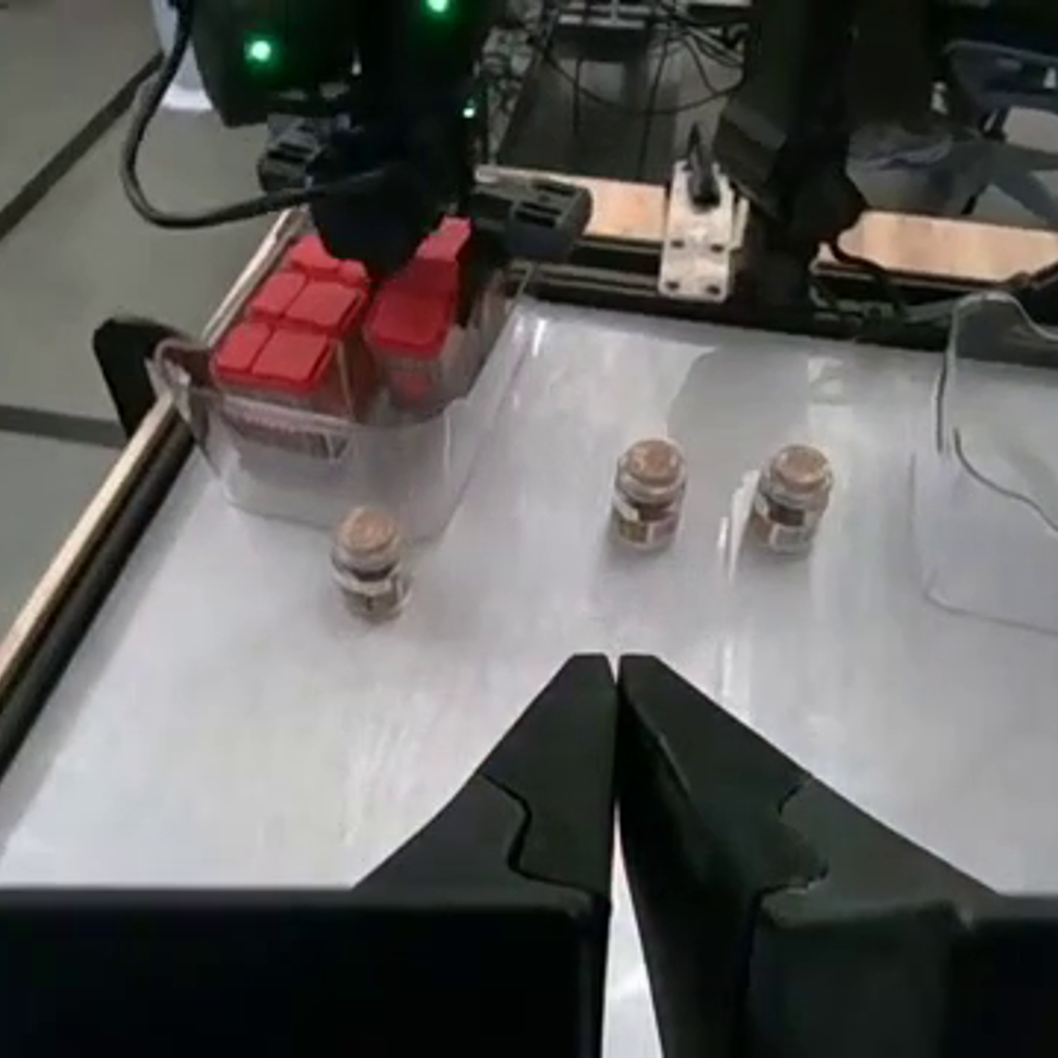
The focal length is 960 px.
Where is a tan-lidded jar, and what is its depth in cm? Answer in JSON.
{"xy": [653, 474], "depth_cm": 53.3}
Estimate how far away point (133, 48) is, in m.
2.905
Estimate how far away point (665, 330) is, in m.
0.702
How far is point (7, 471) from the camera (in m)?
1.771
